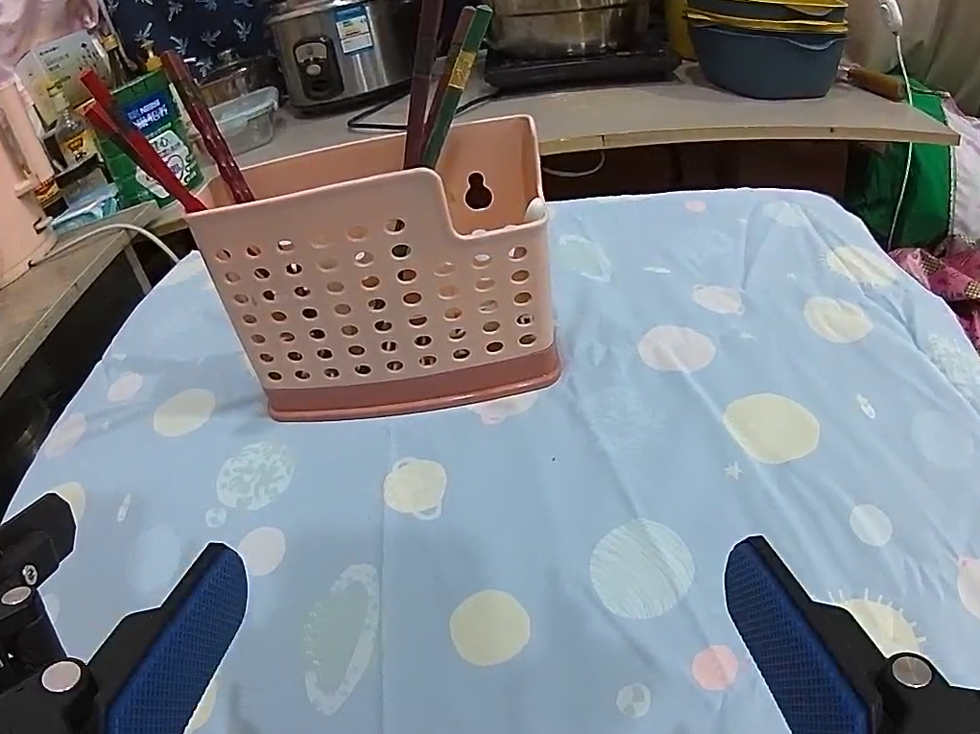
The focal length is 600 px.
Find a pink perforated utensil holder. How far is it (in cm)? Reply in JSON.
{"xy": [374, 286], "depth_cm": 29.9}
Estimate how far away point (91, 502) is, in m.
0.324
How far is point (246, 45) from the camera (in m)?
1.060
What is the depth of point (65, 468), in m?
0.350
